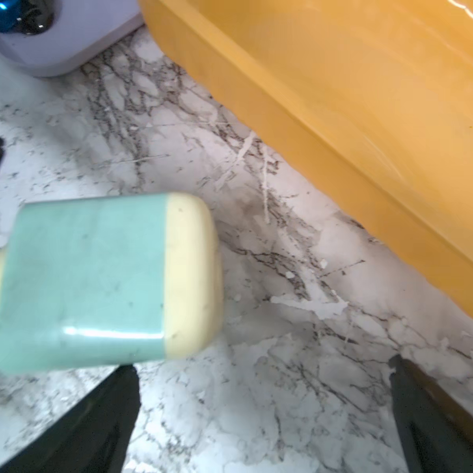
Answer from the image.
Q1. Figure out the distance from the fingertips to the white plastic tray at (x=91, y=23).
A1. 26.5 cm

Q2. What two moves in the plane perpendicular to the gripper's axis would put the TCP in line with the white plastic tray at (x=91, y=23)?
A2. 13.7 cm to the left / 13.0 cm up

